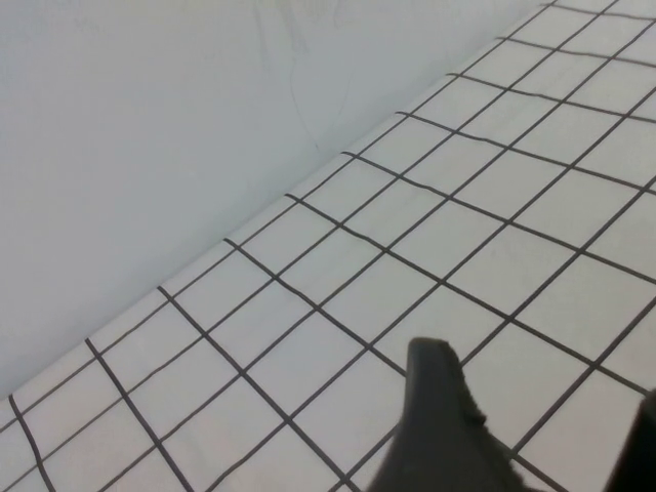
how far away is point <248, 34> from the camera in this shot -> About 351mm.
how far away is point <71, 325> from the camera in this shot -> About 360mm.
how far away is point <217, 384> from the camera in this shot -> About 308mm.
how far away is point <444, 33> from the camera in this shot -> About 438mm.
